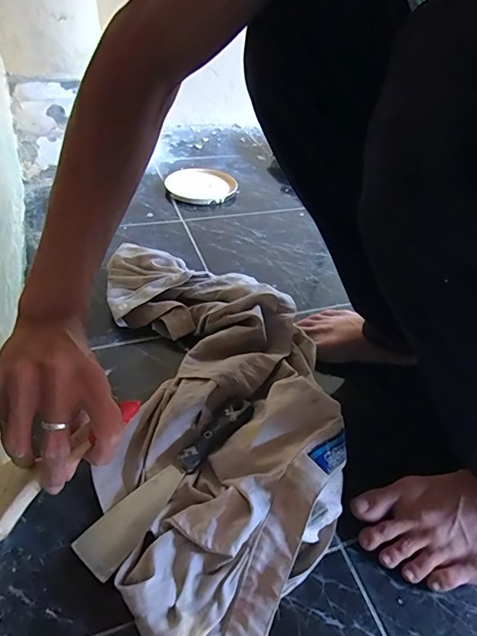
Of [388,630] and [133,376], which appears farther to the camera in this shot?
[133,376]

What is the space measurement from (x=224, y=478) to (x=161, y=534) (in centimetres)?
7.2

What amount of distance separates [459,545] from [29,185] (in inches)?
34.87

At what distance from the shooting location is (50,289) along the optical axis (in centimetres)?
33.6

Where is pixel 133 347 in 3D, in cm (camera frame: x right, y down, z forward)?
(-13.4, 3.8, 53.3)

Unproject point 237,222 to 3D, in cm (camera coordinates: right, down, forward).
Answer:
(-0.2, -18.1, 79.0)

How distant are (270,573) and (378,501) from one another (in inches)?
5.00

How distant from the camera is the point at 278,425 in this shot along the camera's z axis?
0.40m

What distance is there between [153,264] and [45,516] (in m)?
0.34

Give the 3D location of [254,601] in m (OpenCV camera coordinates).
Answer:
(0.012, 0.215, 0.315)

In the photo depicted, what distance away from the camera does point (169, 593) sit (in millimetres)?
317

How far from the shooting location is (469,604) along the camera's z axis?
346 millimetres

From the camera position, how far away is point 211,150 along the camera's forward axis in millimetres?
1062

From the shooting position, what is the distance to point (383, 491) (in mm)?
399

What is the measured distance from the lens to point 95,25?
0.88m

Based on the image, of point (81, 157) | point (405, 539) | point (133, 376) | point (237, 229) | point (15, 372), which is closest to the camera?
point (15, 372)

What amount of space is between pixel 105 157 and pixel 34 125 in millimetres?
620

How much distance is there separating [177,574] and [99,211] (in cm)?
29.8

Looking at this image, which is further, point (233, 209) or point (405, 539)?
point (233, 209)

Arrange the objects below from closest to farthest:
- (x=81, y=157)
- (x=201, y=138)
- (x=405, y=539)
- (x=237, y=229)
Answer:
1. (x=81, y=157)
2. (x=405, y=539)
3. (x=237, y=229)
4. (x=201, y=138)

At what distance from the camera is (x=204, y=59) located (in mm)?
311

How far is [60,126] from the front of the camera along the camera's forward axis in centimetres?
83.7

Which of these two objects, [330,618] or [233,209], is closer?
[330,618]
